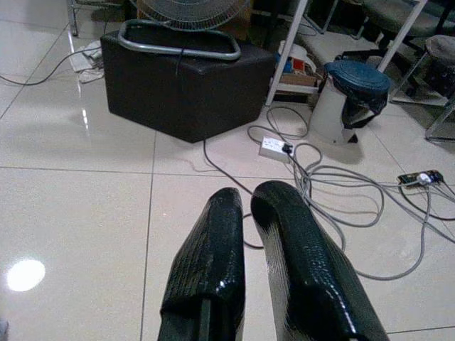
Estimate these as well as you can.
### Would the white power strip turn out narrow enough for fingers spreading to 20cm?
yes

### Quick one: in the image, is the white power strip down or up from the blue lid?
down

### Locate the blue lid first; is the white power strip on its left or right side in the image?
left

